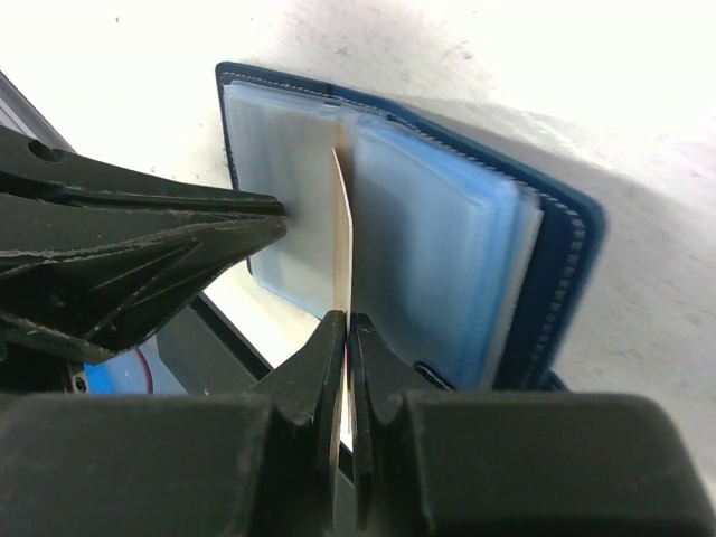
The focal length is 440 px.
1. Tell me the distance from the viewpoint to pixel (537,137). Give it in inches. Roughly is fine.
4 inches
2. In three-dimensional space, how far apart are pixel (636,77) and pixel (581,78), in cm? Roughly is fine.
1 centimetre
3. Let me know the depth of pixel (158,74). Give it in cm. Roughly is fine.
22 centimetres
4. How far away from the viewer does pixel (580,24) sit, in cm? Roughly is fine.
9 centimetres
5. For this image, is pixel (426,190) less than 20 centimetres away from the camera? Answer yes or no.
Yes
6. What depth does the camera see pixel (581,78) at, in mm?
95 millimetres
